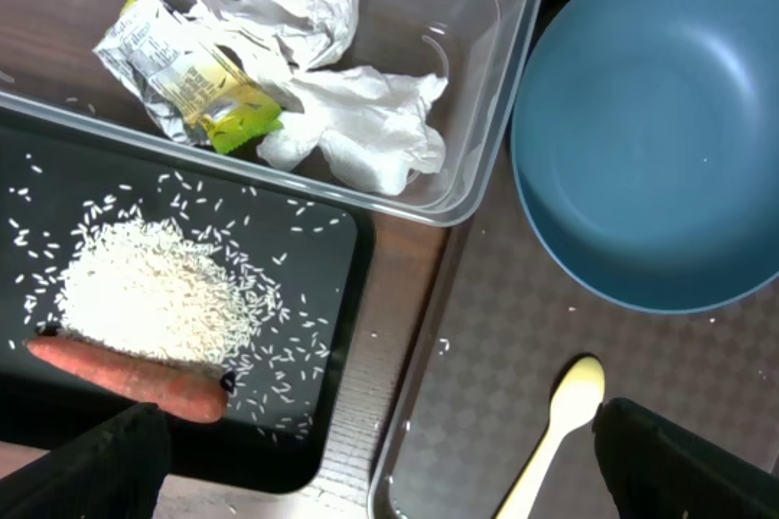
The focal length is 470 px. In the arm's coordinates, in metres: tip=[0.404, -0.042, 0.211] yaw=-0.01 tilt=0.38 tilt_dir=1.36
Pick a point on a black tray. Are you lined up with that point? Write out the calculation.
Black tray: at (5, 398)
Where the gripper would land: (350, 284)
Offset right in the image ≈ -0.227 m
Offset up in the image ≈ -0.076 m
Image right, in the arm's axes = (cos(yaw), sin(yaw)) = (cos(-0.01), sin(-0.01)) = (1.000, -0.010)
Image up, in the arm's axes = (-sin(yaw), cos(yaw)) = (0.010, 1.000)
Move = offset right · image right + offset up · image up = -0.227 · (1.000, -0.010) + (-0.076) · (0.010, 1.000) = (-0.228, -0.074) m
New position = tip + move = (0.404, -0.042) + (-0.228, -0.074) = (0.176, -0.116) m
Length of the move = √((-0.228)² + (-0.074)²) = 0.240 m
Lined up (within 0.02 m)? 0.240 ≥ 0.02, so no
